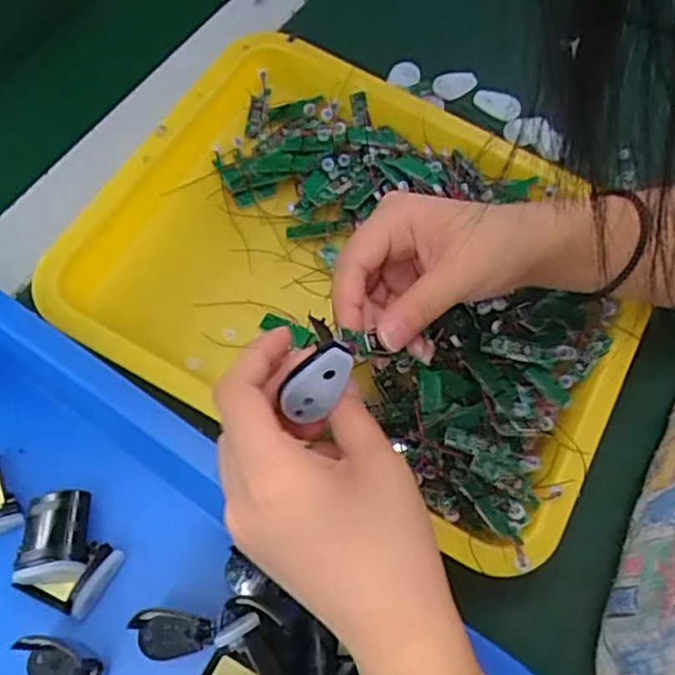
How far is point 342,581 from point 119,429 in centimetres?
18.1

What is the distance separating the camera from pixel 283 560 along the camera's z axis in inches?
9.20

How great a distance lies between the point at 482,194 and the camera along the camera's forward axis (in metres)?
0.431

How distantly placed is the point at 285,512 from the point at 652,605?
7.38 inches

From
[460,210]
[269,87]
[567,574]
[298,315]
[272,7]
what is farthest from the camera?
[272,7]

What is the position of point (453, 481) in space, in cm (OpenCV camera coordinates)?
(6.5, 8.1, 36.9)

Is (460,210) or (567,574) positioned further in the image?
(567,574)

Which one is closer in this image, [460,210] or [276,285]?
[460,210]

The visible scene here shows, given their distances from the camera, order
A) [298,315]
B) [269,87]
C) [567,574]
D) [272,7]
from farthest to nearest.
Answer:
[272,7]
[269,87]
[298,315]
[567,574]

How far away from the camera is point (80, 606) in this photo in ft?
1.058

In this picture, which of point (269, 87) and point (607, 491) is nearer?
point (607, 491)

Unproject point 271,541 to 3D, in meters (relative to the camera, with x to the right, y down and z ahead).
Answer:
(-0.023, 0.072, 0.233)

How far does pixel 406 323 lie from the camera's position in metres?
0.291

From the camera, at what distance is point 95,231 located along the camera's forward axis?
0.402 metres

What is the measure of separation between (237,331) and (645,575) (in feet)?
0.843

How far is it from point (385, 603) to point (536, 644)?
165 mm

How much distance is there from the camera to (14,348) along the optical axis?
368 millimetres

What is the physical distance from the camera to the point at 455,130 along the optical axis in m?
0.457

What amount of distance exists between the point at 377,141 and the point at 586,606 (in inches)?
12.32

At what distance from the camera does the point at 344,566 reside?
22.8 centimetres

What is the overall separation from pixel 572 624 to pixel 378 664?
0.170 meters

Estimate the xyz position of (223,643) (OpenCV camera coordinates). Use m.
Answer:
(-0.051, 0.138, 0.296)

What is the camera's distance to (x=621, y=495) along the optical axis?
15.44 inches
